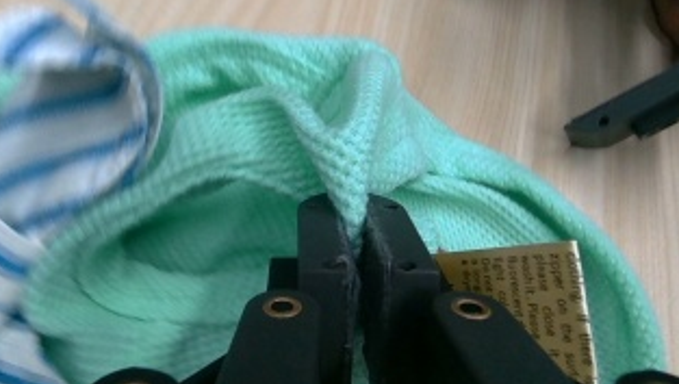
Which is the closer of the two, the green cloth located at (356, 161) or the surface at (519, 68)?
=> Comparing the green cloth located at (356, 161) and the surface at (519, 68), the smaller distance from the camera belongs to the green cloth located at (356, 161).
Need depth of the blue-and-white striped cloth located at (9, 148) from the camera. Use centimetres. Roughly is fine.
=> The depth of the blue-and-white striped cloth located at (9, 148) is 10 cm.
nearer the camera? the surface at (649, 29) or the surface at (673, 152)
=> Comparing the surface at (649, 29) with the surface at (673, 152), the nearer to the camera is the surface at (673, 152).
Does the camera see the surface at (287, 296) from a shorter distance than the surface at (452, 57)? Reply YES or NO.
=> YES
